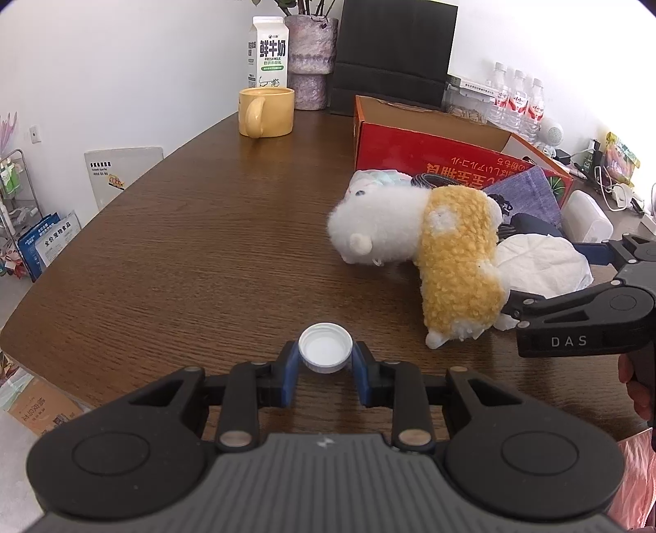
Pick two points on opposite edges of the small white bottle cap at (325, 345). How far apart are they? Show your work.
Actual size ≈ 2.7 cm
Edges: (325, 322), (325, 373)
Size in the image = 373 − 322 = 51 px
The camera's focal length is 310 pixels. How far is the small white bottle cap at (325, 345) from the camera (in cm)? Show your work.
Distance from the camera = focal length × actual size ÷ size in the image = 310 × 2.7 ÷ 51 = 16.4 cm
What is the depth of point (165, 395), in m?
0.080
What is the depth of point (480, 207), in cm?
17.3
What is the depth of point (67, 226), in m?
1.046
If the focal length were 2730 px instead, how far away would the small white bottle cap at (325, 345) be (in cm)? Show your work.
Distance from the camera = focal length × actual size ÷ size in the image = 2730 × 2.7 ÷ 51 = 144.5 cm
